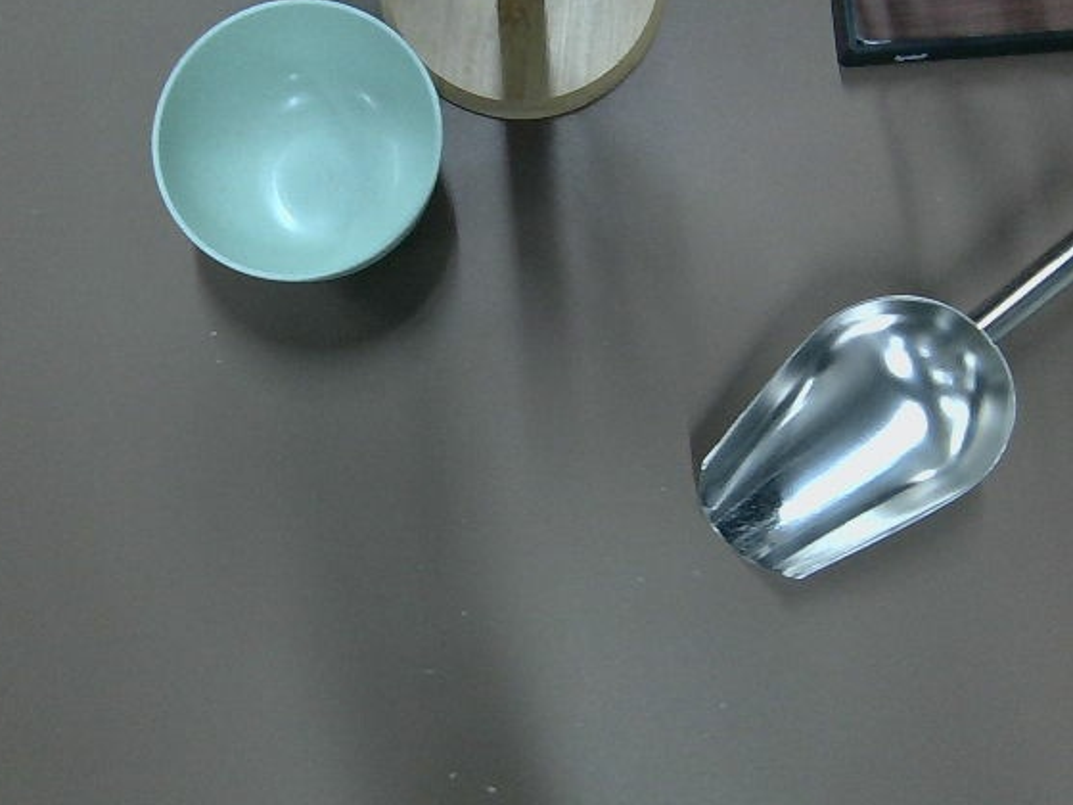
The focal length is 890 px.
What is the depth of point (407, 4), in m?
0.465
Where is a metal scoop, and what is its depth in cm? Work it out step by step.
Position in the image: (888, 414)
Endpoints: (891, 297), (986, 472)
Size in pixels = √((986 − 891)² + (472 − 297)²) = 199 px
Real size ≈ 9.1 cm
Distance from the camera = focal length × real size ÷ size in pixels = 890 × 9.1 ÷ 199 = 40.7 cm
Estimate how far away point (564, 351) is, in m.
0.451
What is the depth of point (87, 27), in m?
0.480
